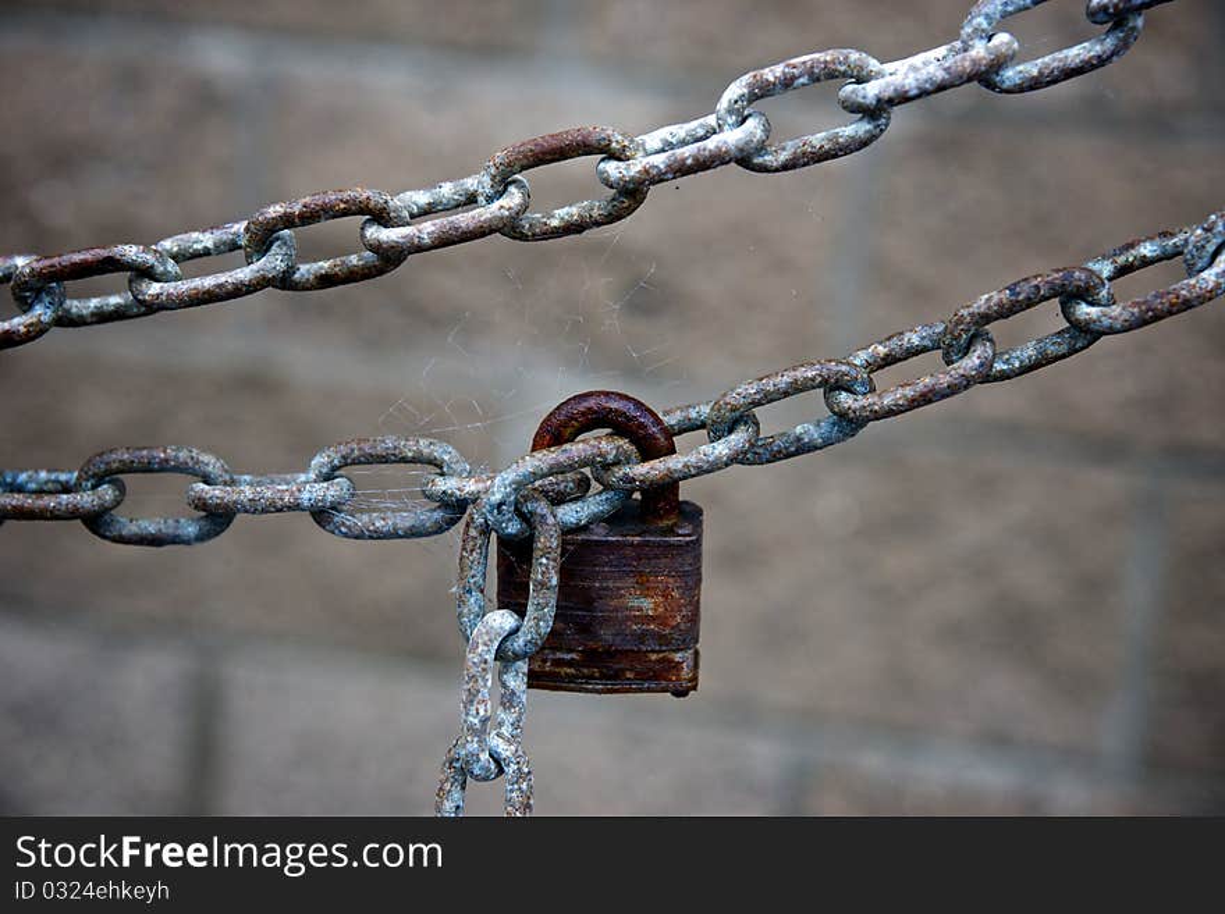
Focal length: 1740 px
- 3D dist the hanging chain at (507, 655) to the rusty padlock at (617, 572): 2 in
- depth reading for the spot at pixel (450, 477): 16 in
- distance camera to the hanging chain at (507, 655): 16 in
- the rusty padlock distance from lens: 17 in
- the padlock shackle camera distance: 16 in
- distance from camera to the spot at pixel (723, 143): 15 in
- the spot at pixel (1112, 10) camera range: 15 in
